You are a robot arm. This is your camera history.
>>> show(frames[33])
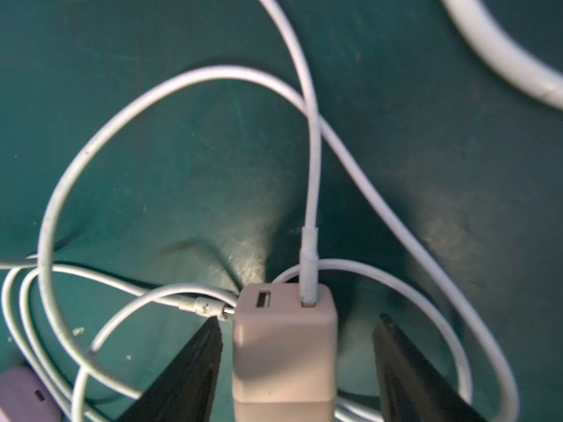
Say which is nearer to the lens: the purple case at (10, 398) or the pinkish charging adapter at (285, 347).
The pinkish charging adapter
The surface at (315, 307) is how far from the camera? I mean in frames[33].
Approx. 89 millimetres
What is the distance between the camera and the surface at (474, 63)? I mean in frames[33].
Approx. 78 millimetres
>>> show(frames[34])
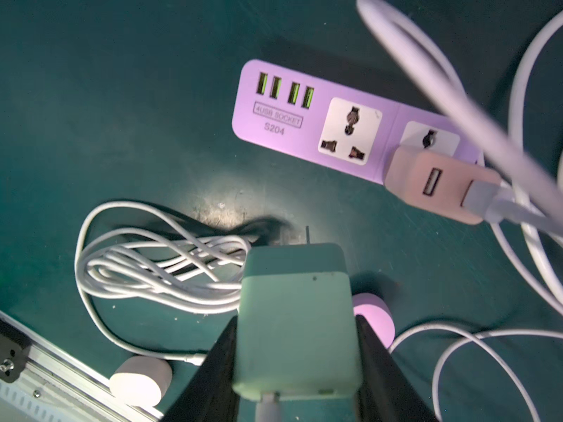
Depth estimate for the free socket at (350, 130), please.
Approx. 152 millimetres
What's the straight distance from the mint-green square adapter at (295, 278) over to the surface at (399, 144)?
Approx. 114 millimetres
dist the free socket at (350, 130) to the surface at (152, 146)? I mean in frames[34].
Approx. 170 millimetres
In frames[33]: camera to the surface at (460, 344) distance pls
Approx. 99 millimetres
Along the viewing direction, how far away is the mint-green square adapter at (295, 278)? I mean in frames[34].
Approx. 86 millimetres
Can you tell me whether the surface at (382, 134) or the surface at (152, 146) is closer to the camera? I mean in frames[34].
The surface at (382, 134)
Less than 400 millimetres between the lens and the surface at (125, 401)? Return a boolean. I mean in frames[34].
True
